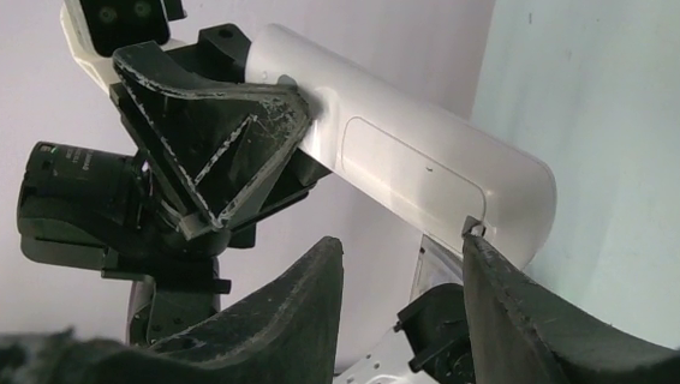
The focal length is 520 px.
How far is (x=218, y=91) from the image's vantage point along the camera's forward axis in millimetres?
221

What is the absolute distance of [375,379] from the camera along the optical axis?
1.502 ft

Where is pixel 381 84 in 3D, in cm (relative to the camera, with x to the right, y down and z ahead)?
(1.5, -3.9, 18.6)

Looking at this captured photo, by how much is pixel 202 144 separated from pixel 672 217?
350mm

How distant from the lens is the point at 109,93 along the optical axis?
0.896 feet

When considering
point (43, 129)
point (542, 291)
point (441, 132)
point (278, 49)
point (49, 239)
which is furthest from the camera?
point (43, 129)

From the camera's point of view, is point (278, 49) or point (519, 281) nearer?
point (519, 281)

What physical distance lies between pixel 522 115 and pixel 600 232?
18.1cm

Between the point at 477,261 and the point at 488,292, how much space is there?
0.019 meters

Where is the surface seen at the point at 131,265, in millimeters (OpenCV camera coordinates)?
(-128, 46, 340)

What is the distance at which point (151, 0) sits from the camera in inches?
11.64

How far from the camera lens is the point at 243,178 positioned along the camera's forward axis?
238mm

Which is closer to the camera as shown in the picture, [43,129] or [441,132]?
[441,132]

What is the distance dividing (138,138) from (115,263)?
0.341 feet

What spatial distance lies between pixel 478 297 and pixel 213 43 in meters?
0.214

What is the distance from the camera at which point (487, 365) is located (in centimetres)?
10.3

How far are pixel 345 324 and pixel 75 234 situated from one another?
1.801 ft

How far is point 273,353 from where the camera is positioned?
0.072m

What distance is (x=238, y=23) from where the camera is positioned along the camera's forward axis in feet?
2.104

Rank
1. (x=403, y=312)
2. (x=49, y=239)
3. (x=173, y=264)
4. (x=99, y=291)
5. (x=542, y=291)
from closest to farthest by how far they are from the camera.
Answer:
(x=542, y=291) → (x=49, y=239) → (x=173, y=264) → (x=403, y=312) → (x=99, y=291)

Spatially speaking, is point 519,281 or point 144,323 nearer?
point 519,281

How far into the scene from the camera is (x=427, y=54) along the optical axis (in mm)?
711

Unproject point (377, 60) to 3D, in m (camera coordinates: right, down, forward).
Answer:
(0.053, -0.178, 0.697)
